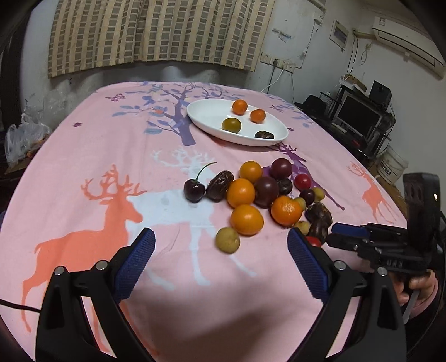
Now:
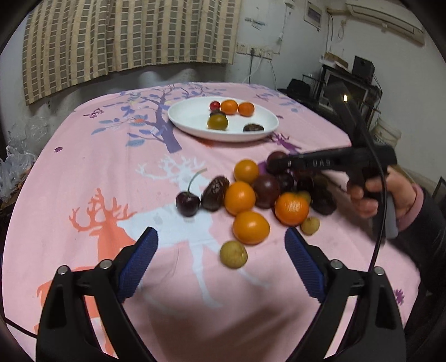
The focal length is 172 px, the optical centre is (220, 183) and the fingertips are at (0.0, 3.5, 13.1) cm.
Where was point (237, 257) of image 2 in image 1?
[230, 242]
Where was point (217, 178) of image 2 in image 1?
[224, 172]
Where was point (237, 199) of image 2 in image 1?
[238, 193]
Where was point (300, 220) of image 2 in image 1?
[292, 221]
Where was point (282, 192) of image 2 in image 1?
[280, 195]
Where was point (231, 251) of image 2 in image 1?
[226, 236]
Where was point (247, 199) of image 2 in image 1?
[247, 194]
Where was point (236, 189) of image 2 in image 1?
[239, 184]
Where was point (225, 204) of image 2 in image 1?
[227, 197]
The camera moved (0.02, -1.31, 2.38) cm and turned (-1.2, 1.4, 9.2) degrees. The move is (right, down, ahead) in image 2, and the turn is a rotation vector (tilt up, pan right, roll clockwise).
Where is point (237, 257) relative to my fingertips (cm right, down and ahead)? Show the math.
Same point in image 1: (230, 242)
Lens distortion: too large to triangulate
Depth ~ 14.5 cm
Right of the camera ~ 1.5 cm
Down from the camera ~ 6.8 cm
From the fingertips = (right, down, depth) - fingertips = (1.5, 6.8, 14.5) - (0.0, 3.5, 13.1) = (1.5, 3.3, 1.4) cm
Between the fingers? no
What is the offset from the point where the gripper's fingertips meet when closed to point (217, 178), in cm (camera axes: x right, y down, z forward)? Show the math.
Same point in image 1: (224, 172)
Lens distortion: small
Without the rotation = (224, 172) rotated by (1.2, -1.4, -9.2) degrees = (218, 168)
Disparity in y = 168 - 178 = -10 px
Pixels from centre = 168 - 183 = -15 px
Depth = (focal length * move down - pixels from centre * move ahead) / disparity = (172 * (-1.31) - (-15) * 2.38) / (-10) = (-225.32 - (-35.7)) / (-10) = -189.62 / (-10) = 19.0 cm
Right of the camera = (x - centre x) * depth / focal length = (217 - 220) * 19.0 / 172 = -0.3 cm
Down from the camera = (y - centre y) * depth / focal length = (178 - 183) * 19.0 / 172 = -0.6 cm
From the fingertips = (right, down, depth) - fingertips = (-0.3, -0.6, 19.0) - (0.0, 3.5, 13.1) = (-0.3, -4.1, 5.9) cm
Between the fingers? no
